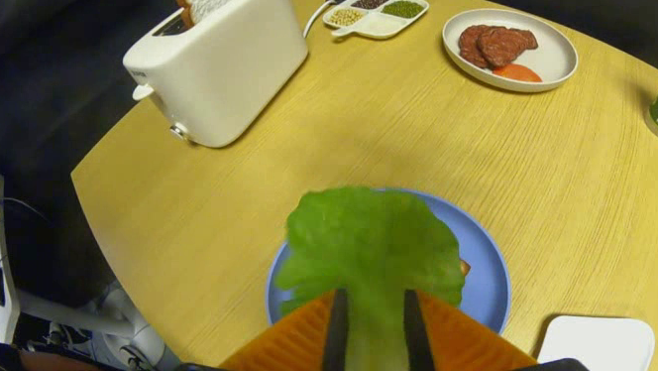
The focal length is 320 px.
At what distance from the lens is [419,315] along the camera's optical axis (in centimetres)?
12.0

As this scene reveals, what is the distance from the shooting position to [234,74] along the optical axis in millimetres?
345

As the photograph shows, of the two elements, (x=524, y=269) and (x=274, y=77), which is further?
(x=274, y=77)

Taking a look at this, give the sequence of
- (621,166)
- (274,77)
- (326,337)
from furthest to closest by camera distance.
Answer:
(274,77), (621,166), (326,337)

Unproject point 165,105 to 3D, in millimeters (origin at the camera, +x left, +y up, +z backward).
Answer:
(188, 99, -326)

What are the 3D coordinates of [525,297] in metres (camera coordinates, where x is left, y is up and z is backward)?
(-0.171, -0.119, -0.238)

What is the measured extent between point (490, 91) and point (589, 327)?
13.22 inches

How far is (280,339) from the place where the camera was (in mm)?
106

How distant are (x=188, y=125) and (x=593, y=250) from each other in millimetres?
465

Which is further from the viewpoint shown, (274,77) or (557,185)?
(274,77)

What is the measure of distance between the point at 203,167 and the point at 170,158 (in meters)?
0.071

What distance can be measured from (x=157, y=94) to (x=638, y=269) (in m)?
0.556

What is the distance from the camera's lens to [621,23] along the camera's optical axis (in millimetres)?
330

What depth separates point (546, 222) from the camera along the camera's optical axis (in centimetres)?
26.5

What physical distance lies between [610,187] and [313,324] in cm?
34.7

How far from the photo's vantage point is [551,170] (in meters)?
0.289

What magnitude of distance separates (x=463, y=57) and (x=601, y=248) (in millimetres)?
328

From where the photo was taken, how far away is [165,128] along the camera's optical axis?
46.1 cm

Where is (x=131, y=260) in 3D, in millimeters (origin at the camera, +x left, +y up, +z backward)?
(262, -113, -357)

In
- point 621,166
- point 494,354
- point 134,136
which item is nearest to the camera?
point 494,354

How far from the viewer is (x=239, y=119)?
0.385 metres

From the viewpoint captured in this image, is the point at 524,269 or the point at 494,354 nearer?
the point at 494,354

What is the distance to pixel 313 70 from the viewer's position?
443 mm
